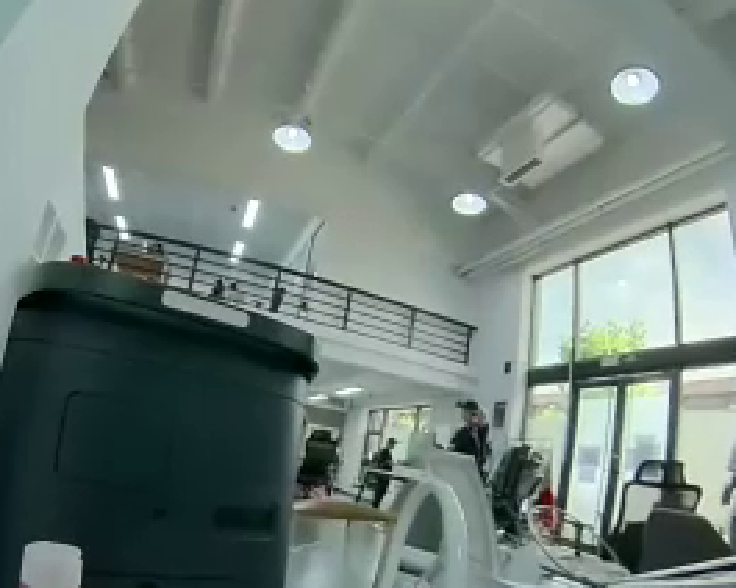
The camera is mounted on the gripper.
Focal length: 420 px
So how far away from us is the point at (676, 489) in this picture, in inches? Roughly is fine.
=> 81 in.
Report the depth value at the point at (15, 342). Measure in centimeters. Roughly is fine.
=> 45 cm.
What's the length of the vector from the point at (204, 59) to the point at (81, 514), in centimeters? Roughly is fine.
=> 622 cm.
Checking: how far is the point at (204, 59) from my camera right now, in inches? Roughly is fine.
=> 208 in.
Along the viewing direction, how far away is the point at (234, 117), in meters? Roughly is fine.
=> 5.91 m.
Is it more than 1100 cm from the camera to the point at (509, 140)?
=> No.
